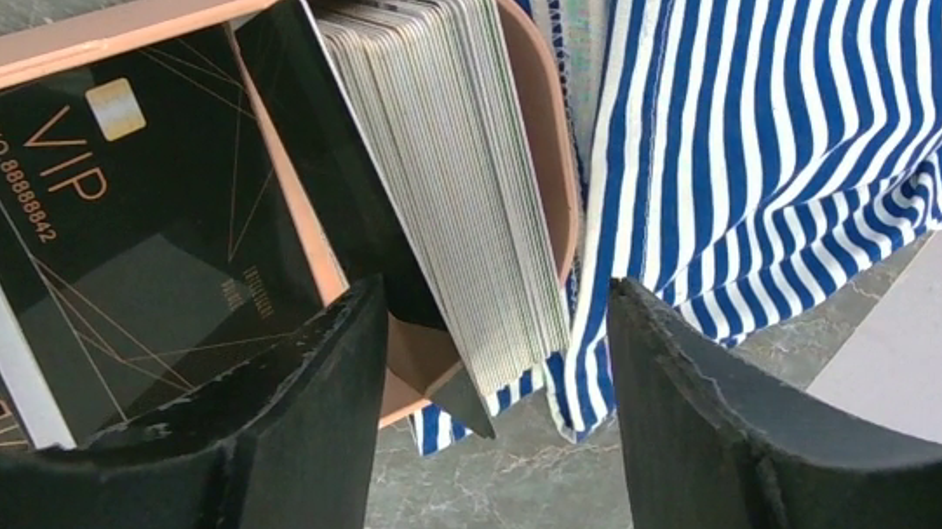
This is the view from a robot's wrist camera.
Operator: Select right or left: which way should the blue-white striped cloth seen at 815,14 move to be centred horizontally in this photo?
1: left
2: right
Robot: 1
Operator: left or right: which way does the pink case seen at 119,32 go to reach the blue-white striped cloth seen at 815,14?
1: left
2: right
Robot: 2
Operator: Select right or left: where is the dark VIP card seen at 119,241 relative to the gripper jaws in the photo?
1: right
2: left
Robot: 2
Operator: Toward the blue-white striped cloth seen at 815,14: does the pink case seen at 119,32 go closer to the camera or farther from the camera?
1: farther
2: closer
Robot: 1
